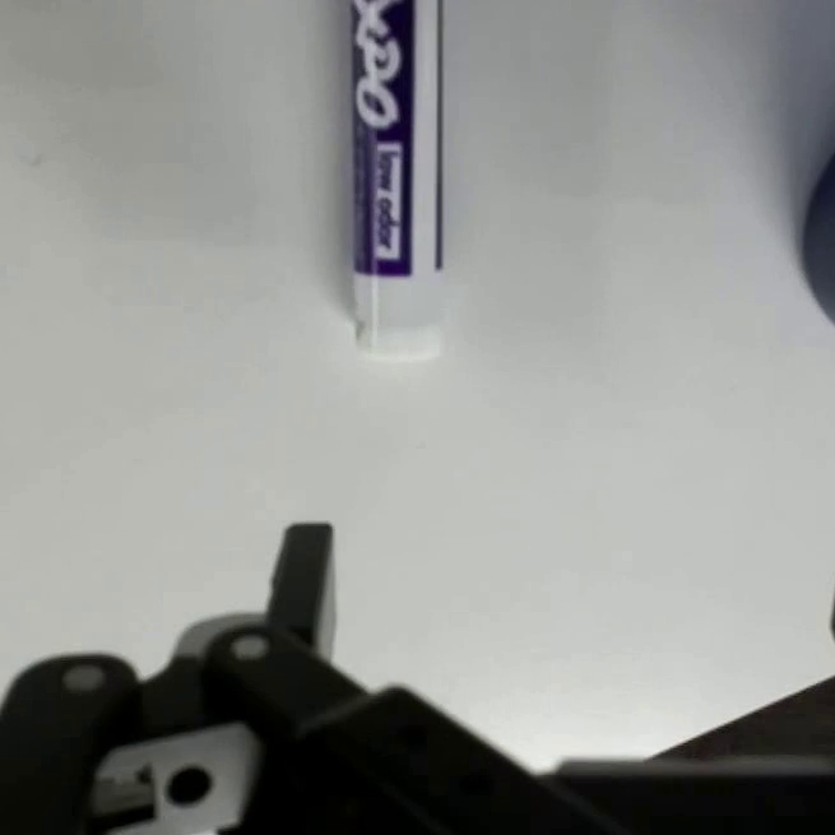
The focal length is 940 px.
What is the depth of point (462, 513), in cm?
22.6
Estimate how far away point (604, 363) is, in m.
0.22
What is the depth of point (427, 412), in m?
0.22
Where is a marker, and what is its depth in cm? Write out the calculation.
Position in the image: (399, 304)
Edges: (354, 180), (441, 179)
Span in pixels = √((441 - 354)² + (180 - 179)²) = 87 px
Actual span ≈ 1.8 cm
Depth = focal length · actual span / span in pixels = 940 · 1.8 / 87 = 19.4 cm
